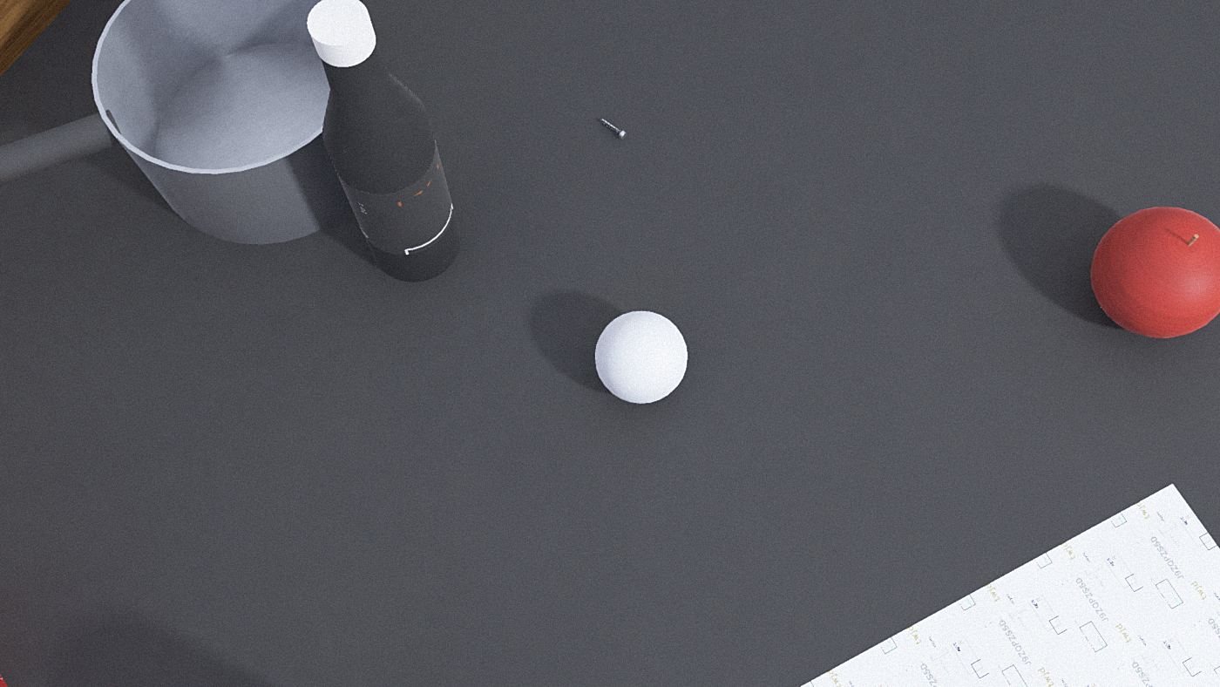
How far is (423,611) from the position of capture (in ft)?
2.244

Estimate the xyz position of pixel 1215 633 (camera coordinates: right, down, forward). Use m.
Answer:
(0.351, 0.168, 0.674)

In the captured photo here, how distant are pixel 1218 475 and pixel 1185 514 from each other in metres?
0.035

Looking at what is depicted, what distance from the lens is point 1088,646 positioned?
26.44 inches

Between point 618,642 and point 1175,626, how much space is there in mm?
324

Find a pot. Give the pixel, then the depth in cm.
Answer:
[209,116], 81.5 cm

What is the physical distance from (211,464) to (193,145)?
9.18 inches

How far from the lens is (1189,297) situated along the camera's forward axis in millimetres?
686

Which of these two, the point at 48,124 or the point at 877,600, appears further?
the point at 48,124

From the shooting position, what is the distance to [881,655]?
67.1 centimetres

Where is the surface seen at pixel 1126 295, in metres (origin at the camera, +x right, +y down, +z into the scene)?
(0.312, -0.029, 0.701)

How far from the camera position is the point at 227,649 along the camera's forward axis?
67.7 cm

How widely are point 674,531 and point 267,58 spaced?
447 millimetres

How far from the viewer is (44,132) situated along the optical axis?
2.291ft

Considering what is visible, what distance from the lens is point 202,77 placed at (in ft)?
2.717

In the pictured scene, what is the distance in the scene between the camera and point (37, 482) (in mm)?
717

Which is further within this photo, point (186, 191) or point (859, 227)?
point (859, 227)
